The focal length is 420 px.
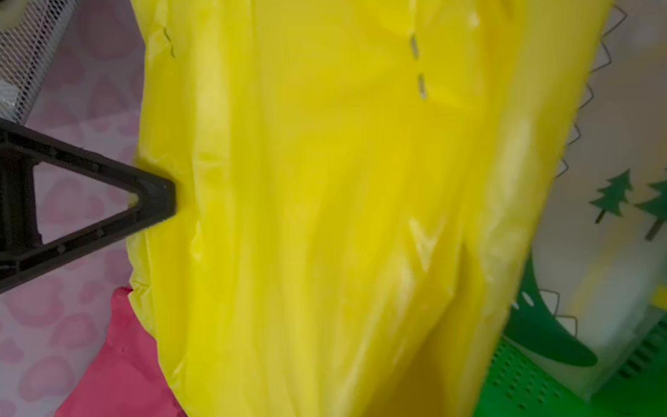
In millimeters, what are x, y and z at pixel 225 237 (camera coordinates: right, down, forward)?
(-45, 11, 169)

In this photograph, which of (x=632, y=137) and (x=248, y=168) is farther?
(x=632, y=137)

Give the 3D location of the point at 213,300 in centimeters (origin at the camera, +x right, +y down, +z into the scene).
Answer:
(-5.2, 3.7, 17.3)

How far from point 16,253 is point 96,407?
0.460 meters

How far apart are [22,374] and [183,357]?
56.2 centimetres

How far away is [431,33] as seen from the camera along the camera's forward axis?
7.4cm

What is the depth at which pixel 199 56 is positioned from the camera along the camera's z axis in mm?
159

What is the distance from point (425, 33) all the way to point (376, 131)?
18mm

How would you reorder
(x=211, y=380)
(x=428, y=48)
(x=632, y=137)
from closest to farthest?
1. (x=428, y=48)
2. (x=211, y=380)
3. (x=632, y=137)

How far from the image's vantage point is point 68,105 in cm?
54.5

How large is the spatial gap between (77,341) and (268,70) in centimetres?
66.4

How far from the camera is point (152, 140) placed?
182mm

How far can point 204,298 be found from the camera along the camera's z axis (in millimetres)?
178

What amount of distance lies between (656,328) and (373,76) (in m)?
0.249

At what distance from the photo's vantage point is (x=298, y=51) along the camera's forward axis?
9.9cm

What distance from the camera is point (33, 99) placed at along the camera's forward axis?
0.423 m

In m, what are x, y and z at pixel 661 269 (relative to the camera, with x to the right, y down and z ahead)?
(0.167, 0.030, 0.218)

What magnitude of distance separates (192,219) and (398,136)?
128mm

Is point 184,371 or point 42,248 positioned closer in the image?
point 42,248

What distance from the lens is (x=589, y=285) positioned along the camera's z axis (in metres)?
0.229

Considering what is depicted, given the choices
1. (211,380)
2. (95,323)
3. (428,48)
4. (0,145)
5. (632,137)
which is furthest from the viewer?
(95,323)

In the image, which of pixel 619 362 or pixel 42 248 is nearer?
pixel 42 248

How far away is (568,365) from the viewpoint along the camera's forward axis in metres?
0.232
